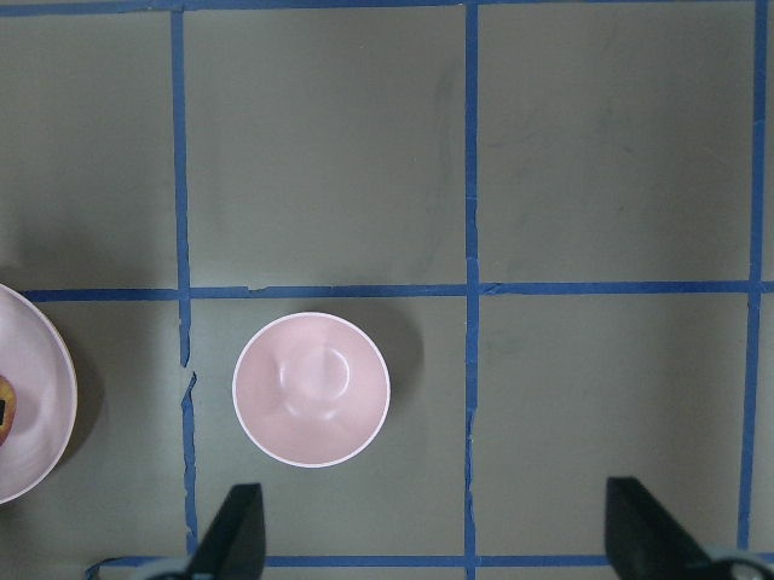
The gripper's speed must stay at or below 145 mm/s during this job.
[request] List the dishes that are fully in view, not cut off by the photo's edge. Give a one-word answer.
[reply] Bowl
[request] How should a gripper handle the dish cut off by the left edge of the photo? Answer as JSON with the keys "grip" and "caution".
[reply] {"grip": "hold it gently by the rim", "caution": "keep it level so the item on it does not slide off"}
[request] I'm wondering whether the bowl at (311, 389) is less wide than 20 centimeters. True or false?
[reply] True.
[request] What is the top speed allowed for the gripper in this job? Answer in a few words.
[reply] 145 mm/s
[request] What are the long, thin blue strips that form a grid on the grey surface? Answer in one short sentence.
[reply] They are strips of blue tape.
